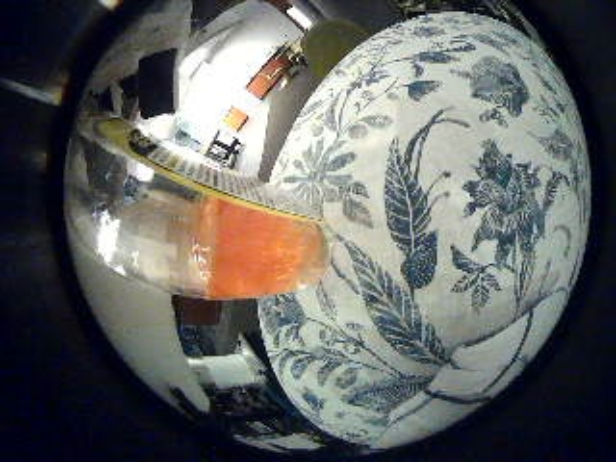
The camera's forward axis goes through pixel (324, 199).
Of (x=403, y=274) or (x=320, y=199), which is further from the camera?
(x=320, y=199)

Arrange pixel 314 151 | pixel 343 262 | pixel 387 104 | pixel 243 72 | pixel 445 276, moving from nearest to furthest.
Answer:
pixel 445 276, pixel 343 262, pixel 387 104, pixel 314 151, pixel 243 72

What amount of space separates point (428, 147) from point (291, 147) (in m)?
0.181

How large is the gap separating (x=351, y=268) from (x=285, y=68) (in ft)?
18.039

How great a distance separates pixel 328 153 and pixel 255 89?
210.58 inches

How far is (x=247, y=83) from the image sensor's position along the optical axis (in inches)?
131.15

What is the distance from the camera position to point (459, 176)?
0.252 ft

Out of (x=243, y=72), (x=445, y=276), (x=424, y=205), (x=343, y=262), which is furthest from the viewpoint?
(x=243, y=72)

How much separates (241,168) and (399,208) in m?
3.291

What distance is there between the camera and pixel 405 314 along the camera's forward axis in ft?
0.224

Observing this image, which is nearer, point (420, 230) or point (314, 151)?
point (420, 230)

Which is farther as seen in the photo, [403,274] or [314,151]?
[314,151]

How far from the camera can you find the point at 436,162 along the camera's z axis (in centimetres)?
8.9

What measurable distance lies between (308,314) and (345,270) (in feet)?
0.195

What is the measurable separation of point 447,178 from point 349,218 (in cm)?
8.1

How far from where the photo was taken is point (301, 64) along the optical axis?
3.017 meters

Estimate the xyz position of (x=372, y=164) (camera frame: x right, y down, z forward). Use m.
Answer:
(0.039, -0.025, 0.122)

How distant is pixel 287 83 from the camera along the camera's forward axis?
3.296 m

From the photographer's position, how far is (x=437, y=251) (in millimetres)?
73

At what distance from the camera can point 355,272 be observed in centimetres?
10.0

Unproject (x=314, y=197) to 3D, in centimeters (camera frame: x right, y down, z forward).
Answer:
(-1.3, 0.4, 15.0)

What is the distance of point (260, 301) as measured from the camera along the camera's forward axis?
0.149 metres

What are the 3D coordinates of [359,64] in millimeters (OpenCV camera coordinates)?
(53, -216, 187)
